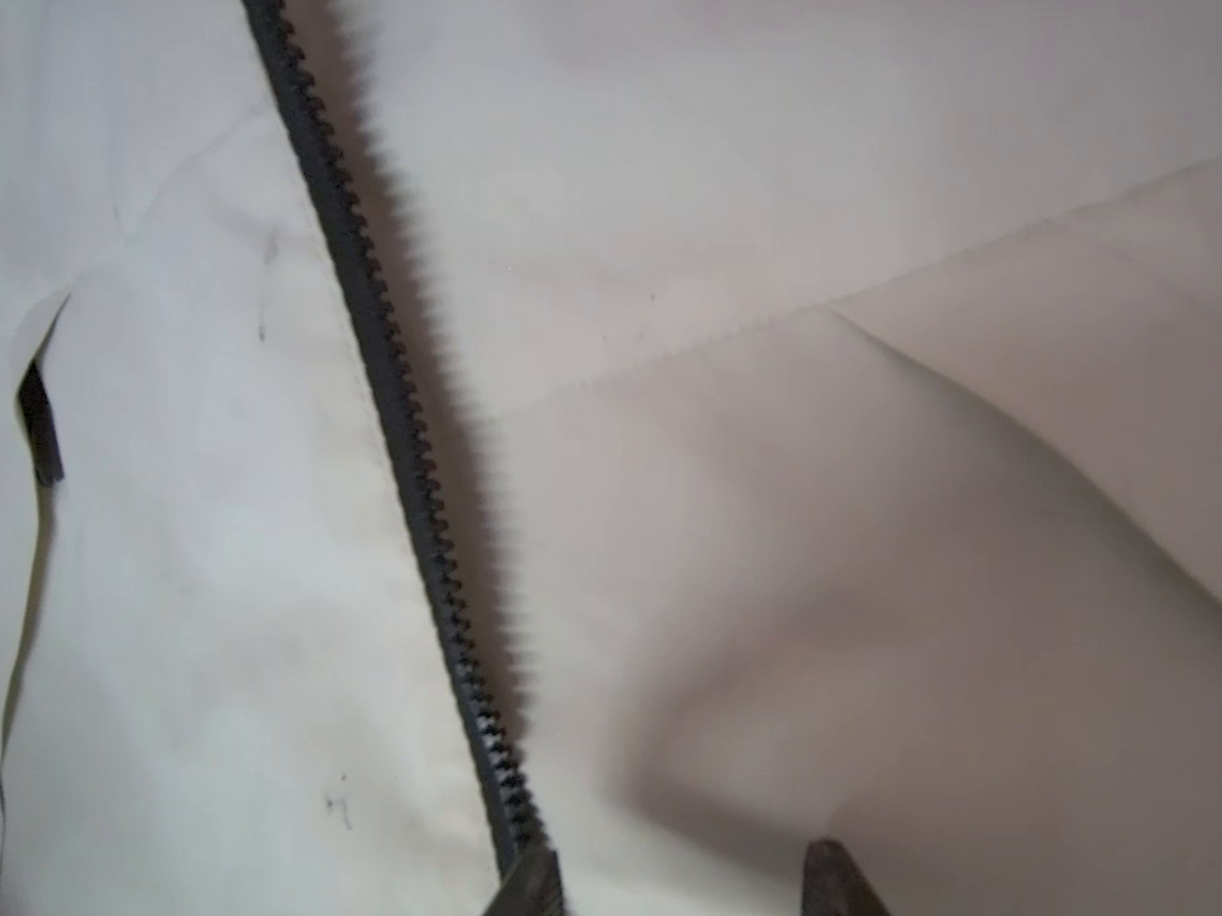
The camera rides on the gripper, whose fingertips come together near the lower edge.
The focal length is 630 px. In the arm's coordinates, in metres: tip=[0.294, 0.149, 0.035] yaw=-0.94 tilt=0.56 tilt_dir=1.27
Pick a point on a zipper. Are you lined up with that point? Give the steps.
Zipper: pixel (402, 379)
Spot straight below the gripper: (717, 837)
Gap right in the image ≈ -0.058 m
Gap up in the image ≈ 0.080 m
Image right, in the arm's axes = (cos(yaw), sin(yaw)) = (cos(-0.94), sin(-0.94)) = (0.590, -0.808)
Image up, in the arm's axes = (-sin(yaw), cos(yaw)) = (0.808, 0.590)
Move = gap right · image right + gap up · image up = -0.058 · (0.590, -0.808) + 0.080 · (0.808, 0.590) = (0.030, 0.094) m
Goal = tip + move = (0.294, 0.149) + (0.030, 0.094) = (0.324, 0.243) m
Length of the move = √(0.030² + 0.094²) = 0.099 m
Lined up (within 0.02 m)? 0.099 ≥ 0.02, so no
